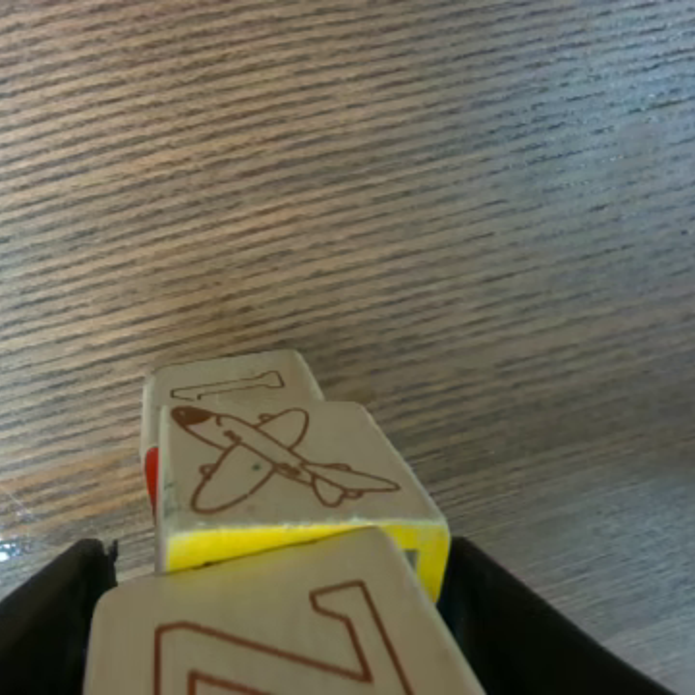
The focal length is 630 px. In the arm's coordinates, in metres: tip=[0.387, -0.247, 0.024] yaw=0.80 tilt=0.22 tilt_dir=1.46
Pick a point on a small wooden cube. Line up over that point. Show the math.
Small wooden cube: pixel (305, 618)
Where the gripper would land: (245, 460)
Offset right in the image: about -0.002 m
Offset up in the image: about 0.015 m, ignoring height (the point only appears below the landing spot because of the viewpoint)
Image right, in the arm's axes = (cos(yaw), sin(yaw)) = (cos(0.80), sin(0.80)) = (0.697, 0.717)
Image up, in the arm's axes = (-sin(yaw), cos(yaw)) = (-0.717, 0.697)
Move = offset right * image right + offset up * image up = -0.002 * (0.697, 0.717) + 0.015 * (-0.717, 0.697) = (-0.012, 0.009) m
Goal = tip + move = (0.387, -0.247) + (-0.012, 0.009) = (0.375, -0.238) m
Length of the move = sqrt((-0.012)^2 + 0.009^2) = 0.015 m
Lined up before the move (within 0.02 m)? 0.015 < 0.02, so yes
